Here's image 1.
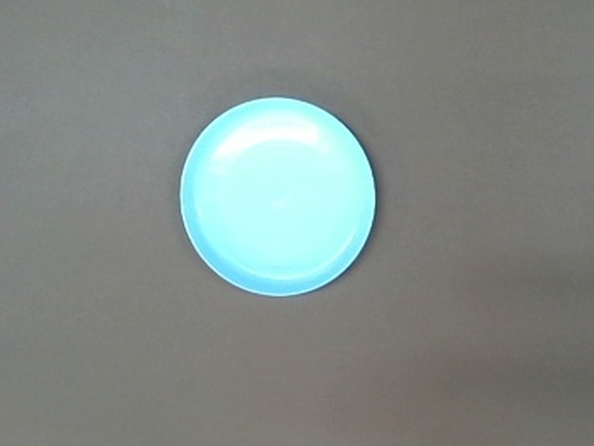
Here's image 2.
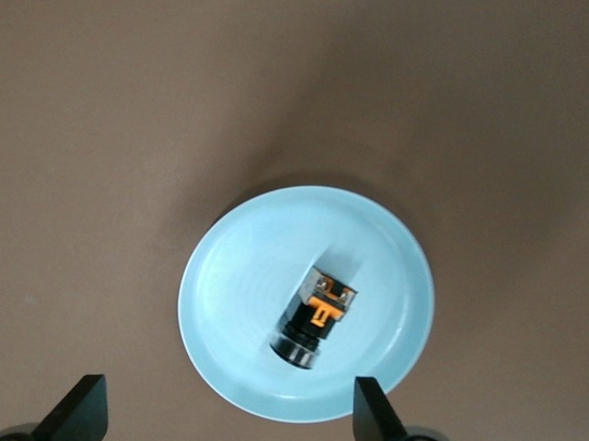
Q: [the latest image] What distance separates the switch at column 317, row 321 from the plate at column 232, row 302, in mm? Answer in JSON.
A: {"result_mm": 67}
